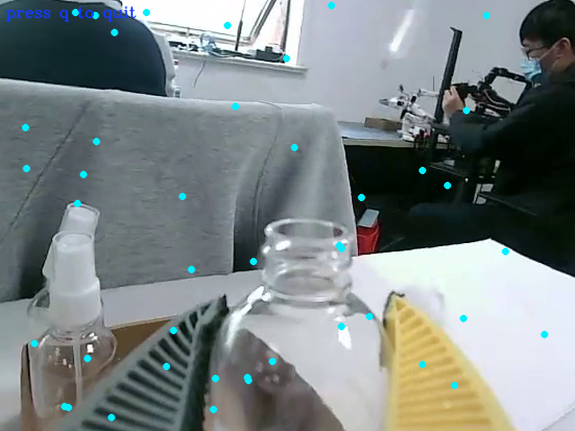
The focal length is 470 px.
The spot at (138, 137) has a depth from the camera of forty-three centimetres.
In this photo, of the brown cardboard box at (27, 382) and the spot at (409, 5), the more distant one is the spot at (409, 5).
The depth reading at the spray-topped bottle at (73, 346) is twenty-four centimetres.
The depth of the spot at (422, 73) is two hundred ninety centimetres.
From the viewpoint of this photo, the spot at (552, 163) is one hundred sixty-nine centimetres away.
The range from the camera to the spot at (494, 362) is forty-four centimetres.
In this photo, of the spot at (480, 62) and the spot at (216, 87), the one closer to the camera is the spot at (216, 87).
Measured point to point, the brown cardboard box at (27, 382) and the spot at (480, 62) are three hundred twenty-four centimetres apart.
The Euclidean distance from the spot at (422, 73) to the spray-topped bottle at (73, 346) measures two hundred ninety-seven centimetres.
